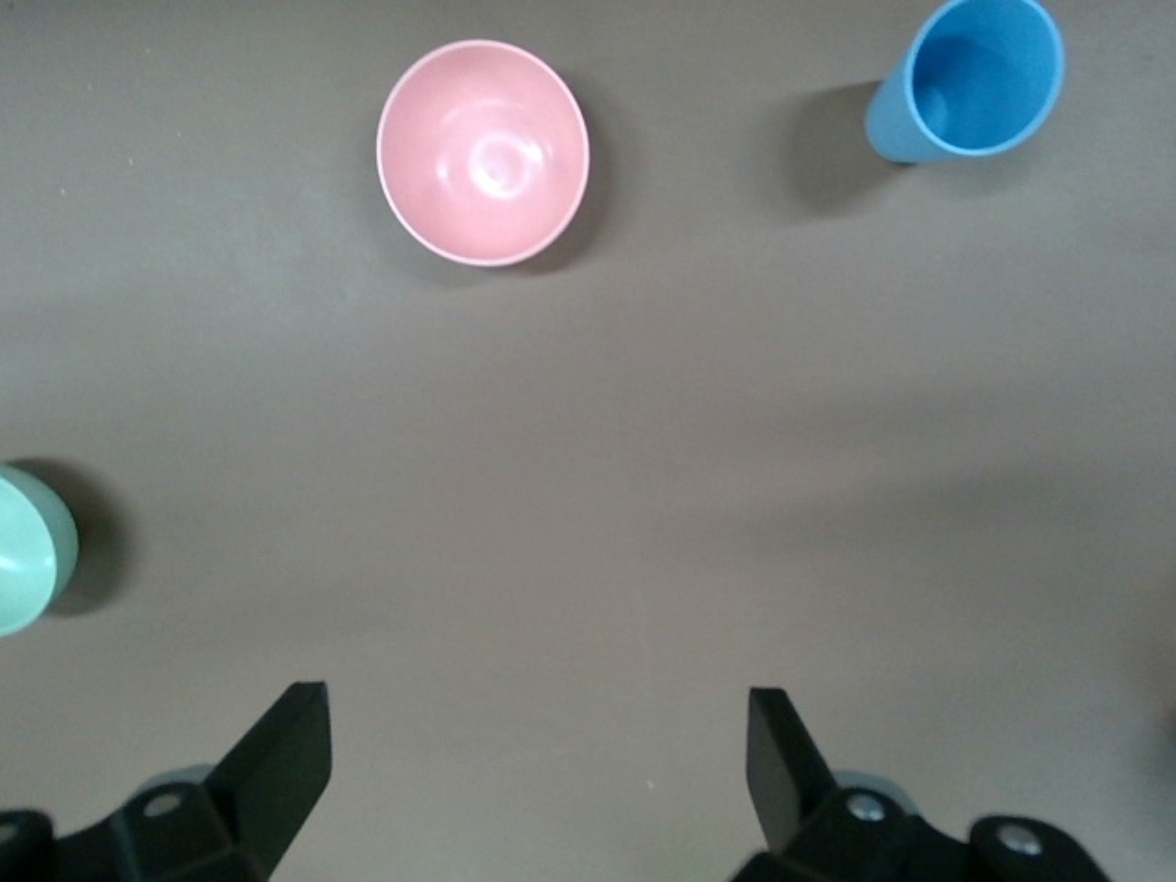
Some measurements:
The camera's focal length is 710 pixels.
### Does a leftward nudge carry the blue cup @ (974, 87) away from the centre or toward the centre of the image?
toward the centre

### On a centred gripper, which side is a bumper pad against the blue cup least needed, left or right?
left

